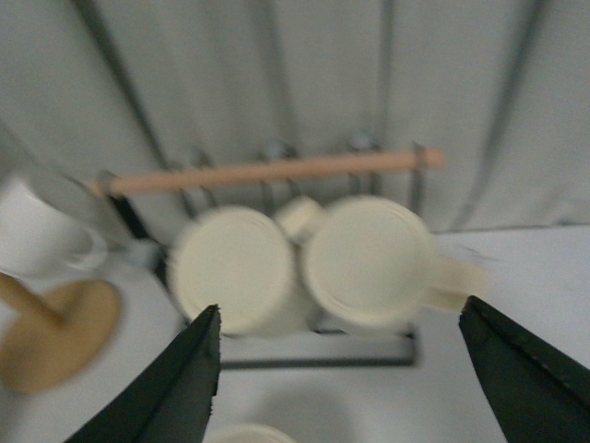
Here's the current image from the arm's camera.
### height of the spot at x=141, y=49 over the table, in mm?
241 millimeters

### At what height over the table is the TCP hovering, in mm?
228 millimeters

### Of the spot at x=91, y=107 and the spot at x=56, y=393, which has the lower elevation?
the spot at x=56, y=393

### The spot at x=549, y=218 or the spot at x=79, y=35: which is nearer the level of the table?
the spot at x=549, y=218

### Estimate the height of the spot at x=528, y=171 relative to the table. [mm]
76 millimeters

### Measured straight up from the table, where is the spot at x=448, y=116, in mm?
150 millimeters

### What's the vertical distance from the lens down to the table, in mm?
315 millimeters

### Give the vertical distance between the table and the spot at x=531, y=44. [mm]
198 millimeters

